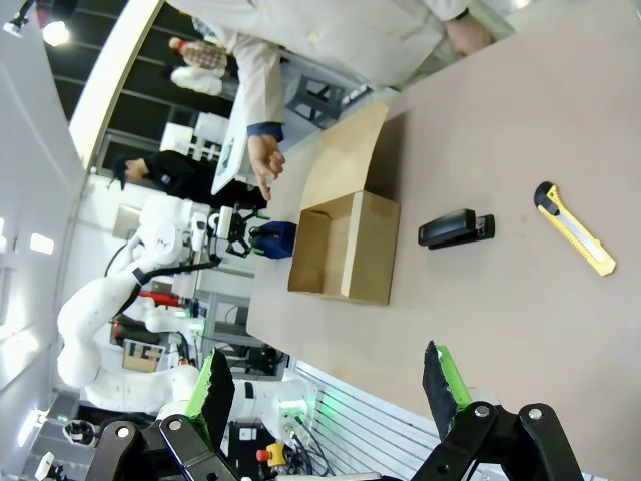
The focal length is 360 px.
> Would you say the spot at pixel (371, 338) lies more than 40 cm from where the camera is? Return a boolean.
true
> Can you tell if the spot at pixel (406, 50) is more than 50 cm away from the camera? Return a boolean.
true
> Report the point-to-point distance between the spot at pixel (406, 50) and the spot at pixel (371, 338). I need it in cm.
58.3
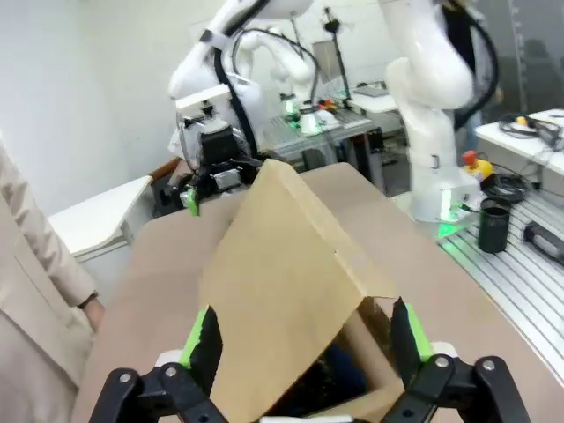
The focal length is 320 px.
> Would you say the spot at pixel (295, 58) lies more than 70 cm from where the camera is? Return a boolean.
true
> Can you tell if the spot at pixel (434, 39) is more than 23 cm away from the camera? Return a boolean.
true
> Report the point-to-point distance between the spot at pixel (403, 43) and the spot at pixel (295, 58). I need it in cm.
115.8
